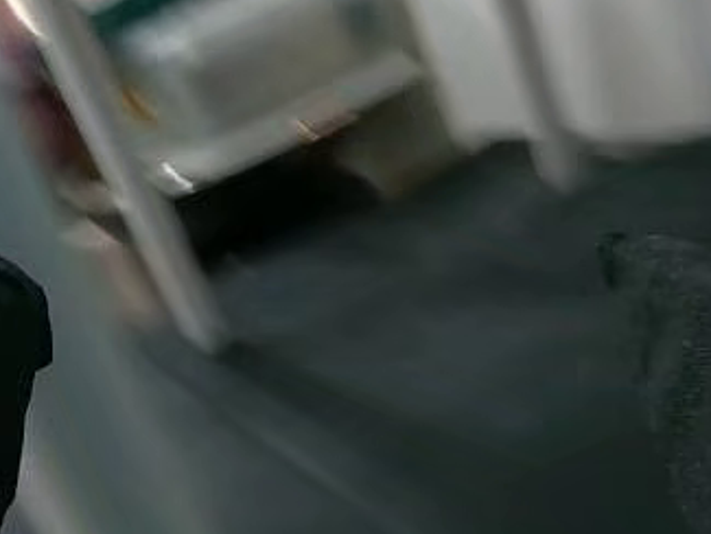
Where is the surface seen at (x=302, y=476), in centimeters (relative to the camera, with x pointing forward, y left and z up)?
(56.6, 3.5, -13.2)

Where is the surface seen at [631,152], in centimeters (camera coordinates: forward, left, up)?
(87.2, -26.3, 11.1)

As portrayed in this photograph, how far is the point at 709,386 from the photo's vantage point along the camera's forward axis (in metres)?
0.088

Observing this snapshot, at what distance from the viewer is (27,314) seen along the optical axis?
0.097 meters

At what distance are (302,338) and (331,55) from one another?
0.342 meters

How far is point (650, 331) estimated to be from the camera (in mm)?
99

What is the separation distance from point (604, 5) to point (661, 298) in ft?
2.604

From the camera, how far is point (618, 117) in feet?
2.837

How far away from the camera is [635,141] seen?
0.863 m

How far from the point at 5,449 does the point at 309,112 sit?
0.877m

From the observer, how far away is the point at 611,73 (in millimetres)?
848

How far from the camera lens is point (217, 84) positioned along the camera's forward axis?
0.904 meters

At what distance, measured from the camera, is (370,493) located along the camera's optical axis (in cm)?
52.9

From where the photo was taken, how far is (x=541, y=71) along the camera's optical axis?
875 millimetres

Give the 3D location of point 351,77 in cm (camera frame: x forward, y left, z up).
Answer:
(96.1, 0.6, 20.6)
